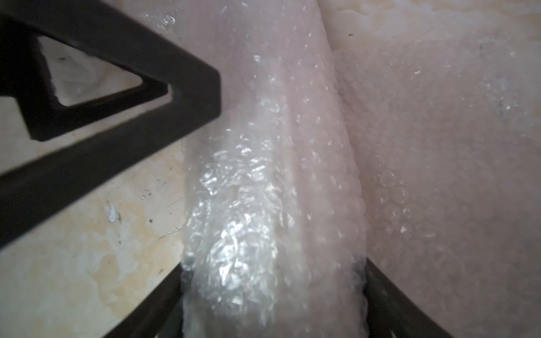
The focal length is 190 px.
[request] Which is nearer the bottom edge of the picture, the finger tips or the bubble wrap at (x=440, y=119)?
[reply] The finger tips are closer to the bottom edge than the bubble wrap at (x=440, y=119).
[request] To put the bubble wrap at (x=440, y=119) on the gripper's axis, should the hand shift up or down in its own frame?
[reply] You'd move up.
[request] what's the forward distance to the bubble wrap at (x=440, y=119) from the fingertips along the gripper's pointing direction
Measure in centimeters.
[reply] Around 8.3 centimeters forward.
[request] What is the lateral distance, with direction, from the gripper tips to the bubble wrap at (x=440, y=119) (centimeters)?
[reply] It's 12.8 centimeters right.
